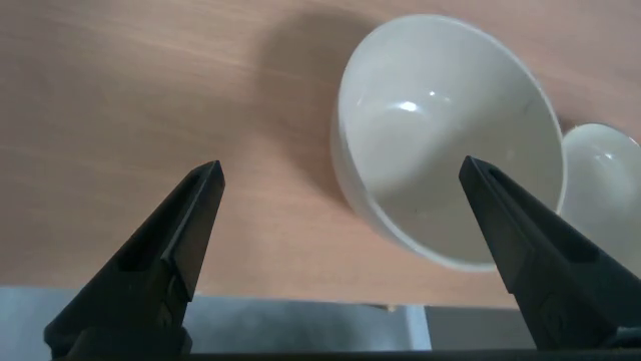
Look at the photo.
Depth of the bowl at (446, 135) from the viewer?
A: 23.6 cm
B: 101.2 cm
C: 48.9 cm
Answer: A
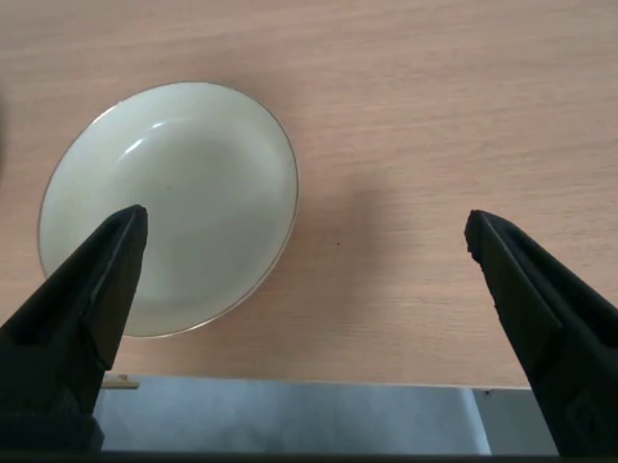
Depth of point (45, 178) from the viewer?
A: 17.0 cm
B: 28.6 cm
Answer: B
